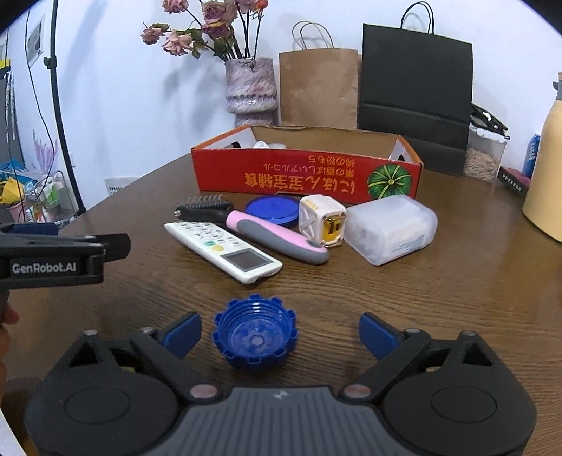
Input: If you cut the photo in half but wanted to keep the black paper bag @ column 416, row 76, which half would you keep, left or right?
A. left B. right
Output: B.
Input: Gust hitting the black paper bag @ column 416, row 76 on its outward-facing side: would it move left or right in the photo?
A. left B. right
Output: A.
